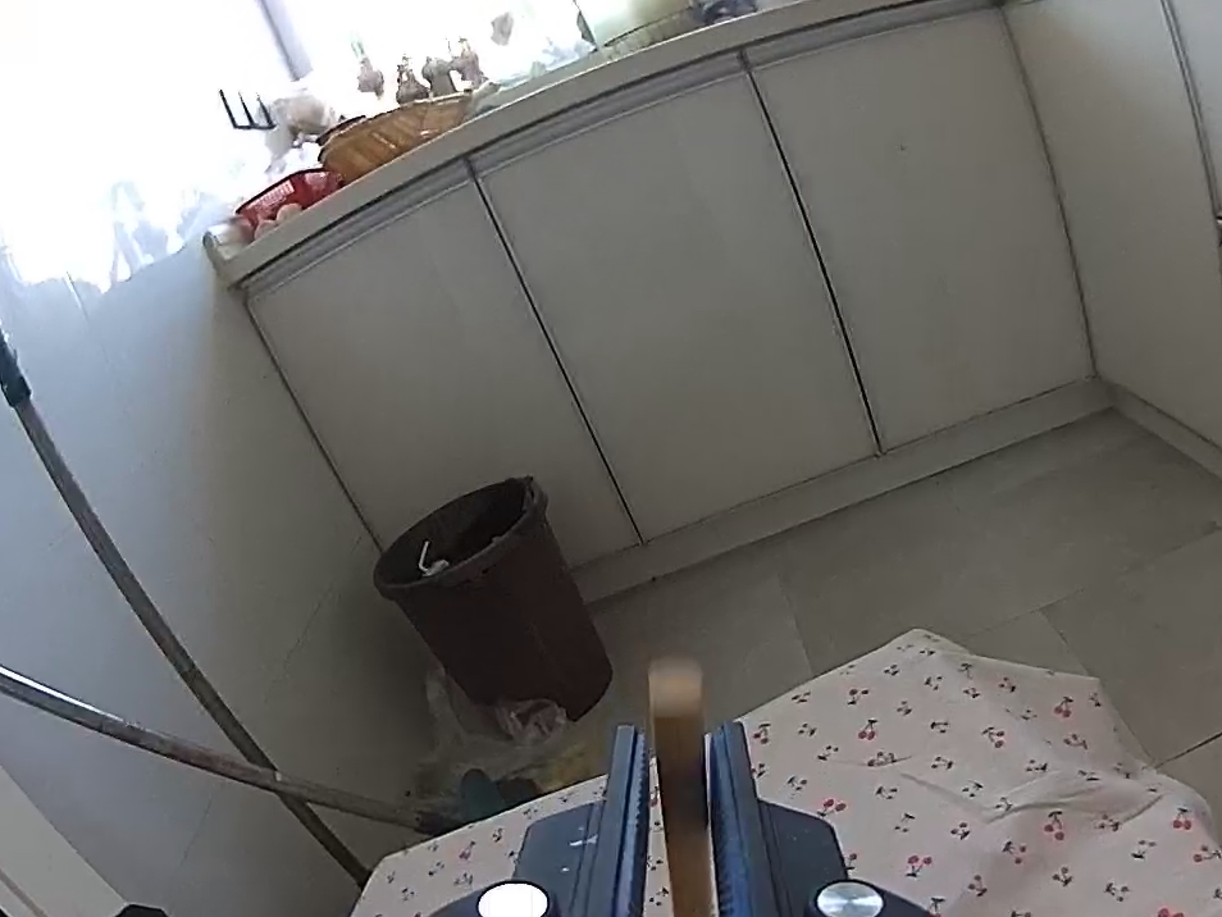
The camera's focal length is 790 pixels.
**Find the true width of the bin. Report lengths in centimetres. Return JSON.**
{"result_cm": 21.4}

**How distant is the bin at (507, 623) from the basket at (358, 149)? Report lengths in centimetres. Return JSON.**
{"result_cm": 76.2}

